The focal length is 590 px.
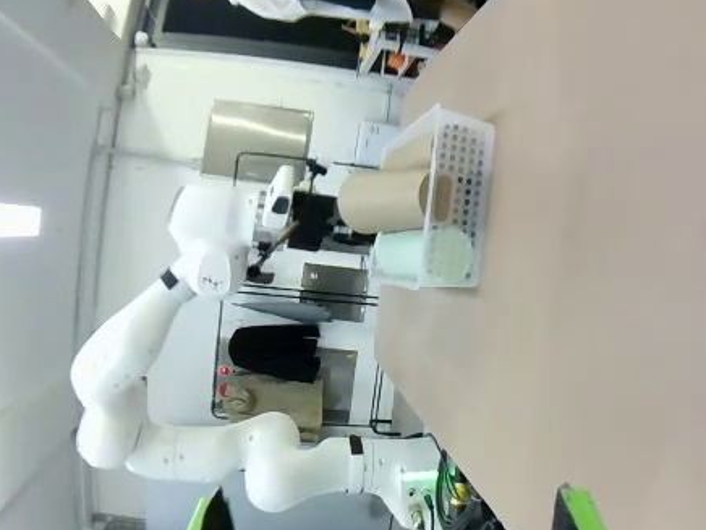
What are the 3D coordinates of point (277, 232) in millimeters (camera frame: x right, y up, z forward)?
(-108, 47, 843)

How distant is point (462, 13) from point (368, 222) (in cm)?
208.0

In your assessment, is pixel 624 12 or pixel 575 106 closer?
pixel 624 12

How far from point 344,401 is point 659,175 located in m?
4.15

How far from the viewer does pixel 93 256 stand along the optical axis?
12.730ft

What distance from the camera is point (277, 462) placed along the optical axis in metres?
1.01

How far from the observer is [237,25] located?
423.6cm

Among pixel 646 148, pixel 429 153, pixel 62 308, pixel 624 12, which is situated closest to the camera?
pixel 646 148

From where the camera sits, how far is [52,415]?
3.32 m

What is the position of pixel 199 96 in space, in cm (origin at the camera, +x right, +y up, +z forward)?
(-113.3, 125.7, 415.5)

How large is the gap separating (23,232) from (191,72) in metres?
1.91

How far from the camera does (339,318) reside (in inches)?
170.61

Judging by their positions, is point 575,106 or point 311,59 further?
point 311,59

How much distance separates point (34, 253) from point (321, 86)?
7.821 feet

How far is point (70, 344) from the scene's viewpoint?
3.64 m

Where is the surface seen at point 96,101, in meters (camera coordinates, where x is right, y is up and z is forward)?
(-1.727, 1.127, 3.620)

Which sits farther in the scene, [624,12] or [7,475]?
[7,475]

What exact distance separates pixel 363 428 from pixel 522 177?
157.68 inches

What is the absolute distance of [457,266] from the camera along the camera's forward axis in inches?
26.18

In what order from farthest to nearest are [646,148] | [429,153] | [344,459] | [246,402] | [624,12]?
[246,402] > [344,459] > [429,153] > [624,12] > [646,148]

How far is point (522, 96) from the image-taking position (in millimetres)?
589

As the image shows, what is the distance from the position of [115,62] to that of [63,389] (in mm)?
2301

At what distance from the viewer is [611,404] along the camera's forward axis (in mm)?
367
